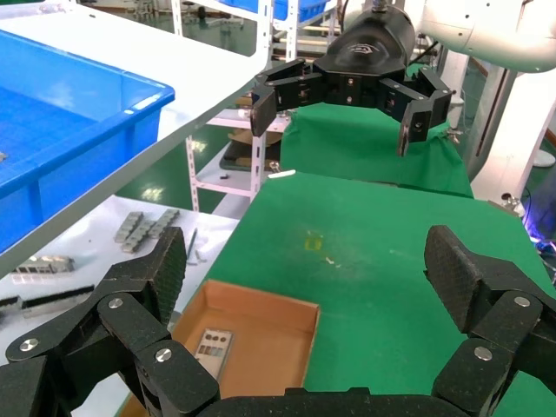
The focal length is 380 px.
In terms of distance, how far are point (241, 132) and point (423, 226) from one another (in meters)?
1.466

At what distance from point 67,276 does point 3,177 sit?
0.627 m

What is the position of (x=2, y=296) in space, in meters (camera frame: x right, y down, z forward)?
(-0.542, 0.173, 0.733)

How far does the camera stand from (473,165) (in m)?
1.947

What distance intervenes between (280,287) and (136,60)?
0.485 metres

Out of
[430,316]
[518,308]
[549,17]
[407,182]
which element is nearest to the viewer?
[518,308]

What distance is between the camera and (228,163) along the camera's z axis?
1943 mm

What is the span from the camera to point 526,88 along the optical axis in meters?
1.667

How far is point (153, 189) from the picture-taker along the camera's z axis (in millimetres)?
2242

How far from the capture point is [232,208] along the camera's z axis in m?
2.085

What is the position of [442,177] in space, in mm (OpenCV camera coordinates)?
(604, -113, 1387)

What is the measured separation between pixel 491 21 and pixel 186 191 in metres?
1.955

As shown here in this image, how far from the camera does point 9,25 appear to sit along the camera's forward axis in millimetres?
672

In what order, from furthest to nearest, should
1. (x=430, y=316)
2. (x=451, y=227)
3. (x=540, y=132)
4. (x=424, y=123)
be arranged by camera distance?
(x=540, y=132)
(x=451, y=227)
(x=430, y=316)
(x=424, y=123)

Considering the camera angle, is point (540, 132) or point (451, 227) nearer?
point (451, 227)

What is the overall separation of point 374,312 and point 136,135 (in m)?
0.446

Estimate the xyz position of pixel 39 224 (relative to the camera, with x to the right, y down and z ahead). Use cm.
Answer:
(-19.4, 1.3, 30.6)

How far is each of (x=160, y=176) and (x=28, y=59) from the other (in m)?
1.971

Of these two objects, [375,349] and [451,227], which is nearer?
[375,349]

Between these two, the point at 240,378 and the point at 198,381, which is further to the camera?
the point at 240,378

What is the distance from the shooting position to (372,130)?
1.366m

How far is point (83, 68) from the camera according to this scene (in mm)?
444

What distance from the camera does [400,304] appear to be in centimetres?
62.8
